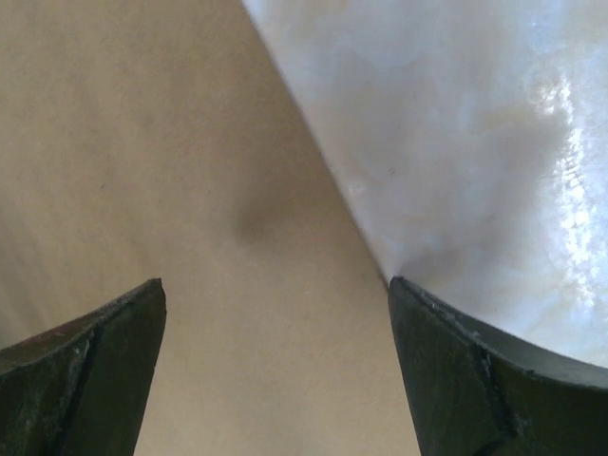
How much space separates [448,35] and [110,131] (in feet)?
0.441

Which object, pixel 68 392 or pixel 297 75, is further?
pixel 297 75

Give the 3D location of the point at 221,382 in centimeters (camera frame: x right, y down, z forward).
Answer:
(-4.1, 7.6, 20.1)

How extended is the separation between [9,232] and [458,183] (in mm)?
228

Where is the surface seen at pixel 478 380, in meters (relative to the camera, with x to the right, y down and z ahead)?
(0.035, 0.031, 0.083)

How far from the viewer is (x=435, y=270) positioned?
14.5cm

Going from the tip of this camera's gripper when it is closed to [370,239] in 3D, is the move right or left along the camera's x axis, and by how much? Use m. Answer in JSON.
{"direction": "right", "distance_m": 0.034}

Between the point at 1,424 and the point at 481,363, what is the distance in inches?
3.32

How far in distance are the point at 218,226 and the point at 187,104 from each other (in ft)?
0.162

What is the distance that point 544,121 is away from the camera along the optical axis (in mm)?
119

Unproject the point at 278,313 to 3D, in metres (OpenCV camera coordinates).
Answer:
(-0.011, 0.037, 0.174)

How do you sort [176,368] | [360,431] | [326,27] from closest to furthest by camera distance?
[326,27] < [360,431] < [176,368]

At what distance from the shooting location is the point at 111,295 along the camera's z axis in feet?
0.675

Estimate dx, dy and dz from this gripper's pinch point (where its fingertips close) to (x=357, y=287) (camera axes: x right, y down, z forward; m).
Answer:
(0.030, 0.001, 0.009)

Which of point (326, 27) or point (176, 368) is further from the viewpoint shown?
point (176, 368)

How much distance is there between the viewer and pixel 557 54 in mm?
113

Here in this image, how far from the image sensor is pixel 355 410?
0.179 meters

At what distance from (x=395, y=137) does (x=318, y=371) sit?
0.343ft

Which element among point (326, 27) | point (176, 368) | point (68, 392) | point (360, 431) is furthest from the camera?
point (176, 368)

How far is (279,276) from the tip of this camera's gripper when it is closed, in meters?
0.019

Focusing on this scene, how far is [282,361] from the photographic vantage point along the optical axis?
7.19 inches

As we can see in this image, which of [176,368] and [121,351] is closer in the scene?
[121,351]

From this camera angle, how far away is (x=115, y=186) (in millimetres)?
180

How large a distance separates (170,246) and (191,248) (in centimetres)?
1.1

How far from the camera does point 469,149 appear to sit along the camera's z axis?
128mm

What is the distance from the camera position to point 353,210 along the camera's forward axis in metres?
0.147

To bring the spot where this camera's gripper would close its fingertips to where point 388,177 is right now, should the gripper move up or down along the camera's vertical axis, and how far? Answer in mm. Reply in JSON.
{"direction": "up", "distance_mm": 38}
